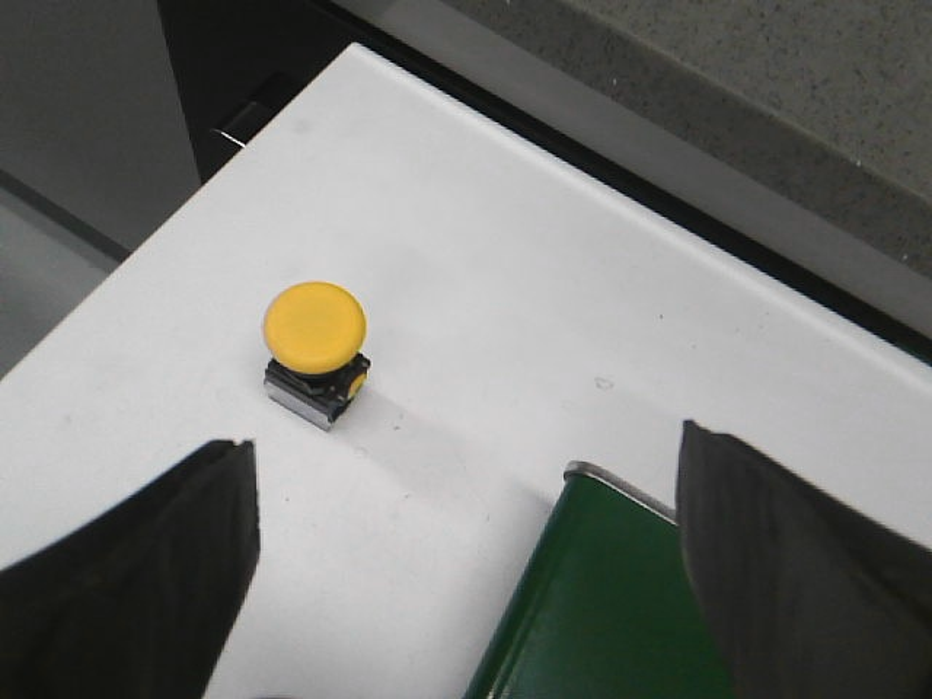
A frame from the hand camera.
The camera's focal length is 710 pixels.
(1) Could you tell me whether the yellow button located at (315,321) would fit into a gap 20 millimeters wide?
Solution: No
